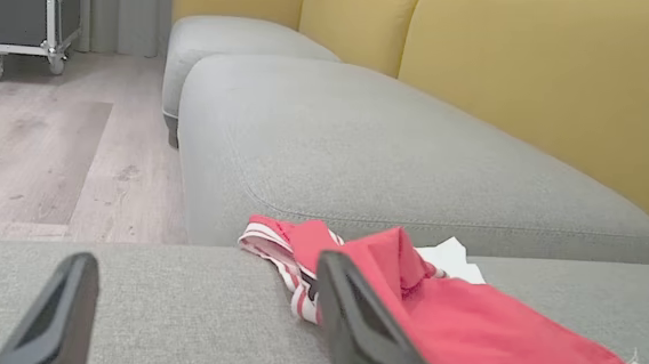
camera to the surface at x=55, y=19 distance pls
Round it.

224 centimetres

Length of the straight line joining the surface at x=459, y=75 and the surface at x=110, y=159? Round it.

97 centimetres

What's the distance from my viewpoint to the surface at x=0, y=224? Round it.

110 centimetres

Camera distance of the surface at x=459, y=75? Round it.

140 centimetres

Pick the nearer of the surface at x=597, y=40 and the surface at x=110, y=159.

the surface at x=597, y=40

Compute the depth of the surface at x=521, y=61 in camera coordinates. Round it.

119 centimetres

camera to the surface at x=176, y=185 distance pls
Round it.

149 centimetres

